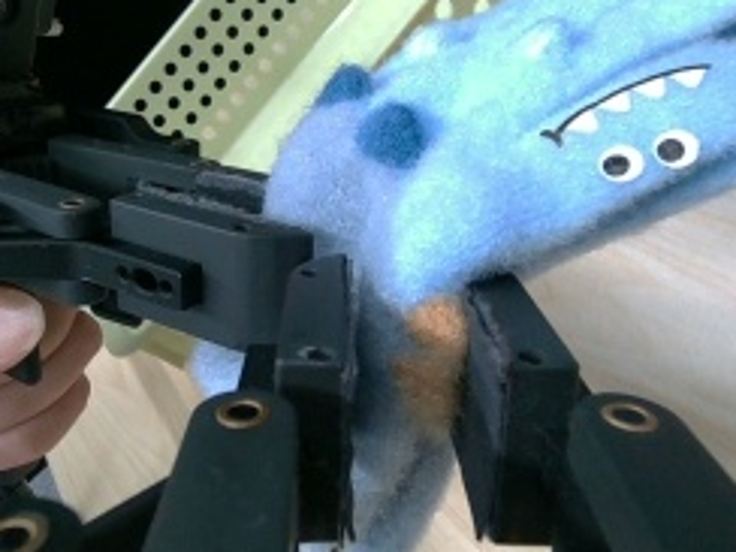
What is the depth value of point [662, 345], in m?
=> 0.223 m
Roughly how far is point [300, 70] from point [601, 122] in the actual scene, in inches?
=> 15.6 in
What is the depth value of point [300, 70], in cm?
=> 45.3 cm
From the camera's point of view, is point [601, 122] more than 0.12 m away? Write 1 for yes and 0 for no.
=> 0
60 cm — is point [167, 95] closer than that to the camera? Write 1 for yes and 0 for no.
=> 1
